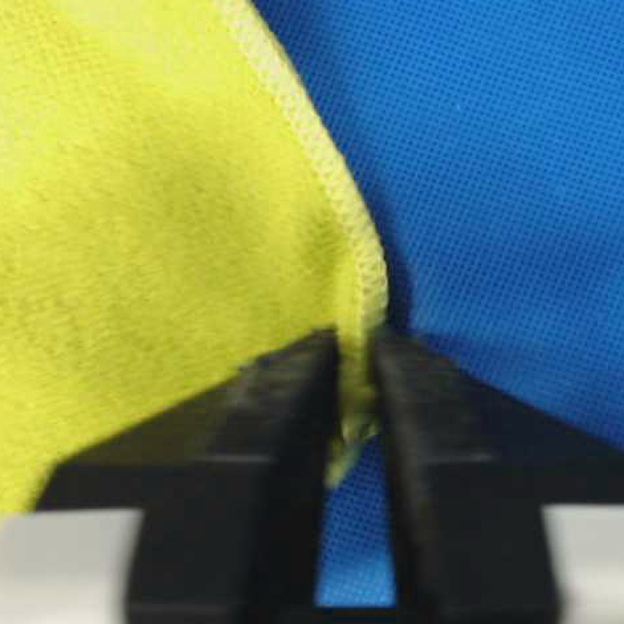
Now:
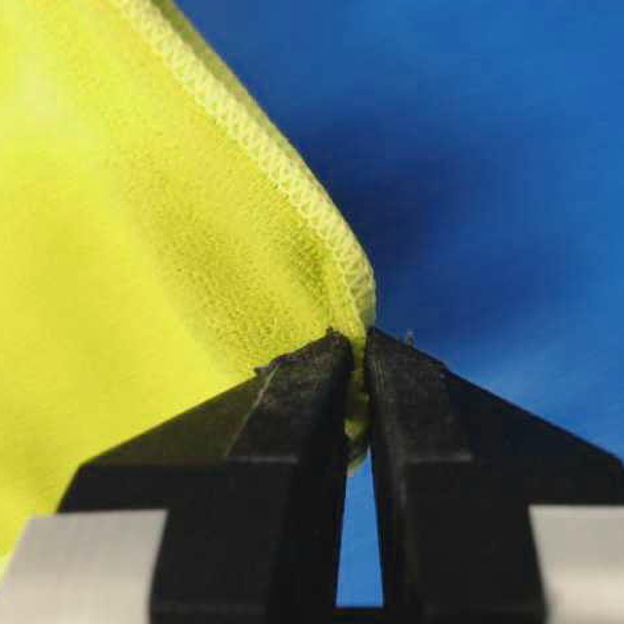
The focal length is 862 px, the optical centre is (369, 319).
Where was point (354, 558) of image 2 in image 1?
out of view
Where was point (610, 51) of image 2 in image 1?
out of view
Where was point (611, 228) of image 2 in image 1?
out of view
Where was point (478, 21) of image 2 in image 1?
out of view
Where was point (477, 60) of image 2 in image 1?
out of view
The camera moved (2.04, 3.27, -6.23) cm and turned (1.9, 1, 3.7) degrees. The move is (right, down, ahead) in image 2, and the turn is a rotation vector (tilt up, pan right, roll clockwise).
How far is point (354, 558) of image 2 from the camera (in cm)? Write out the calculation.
In image 1: out of view, so can't triangulate
Depth by eye: about 23.0 cm
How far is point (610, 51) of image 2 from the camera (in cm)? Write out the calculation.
In image 1: out of view, so can't triangulate
Depth by eye: about 24.5 cm
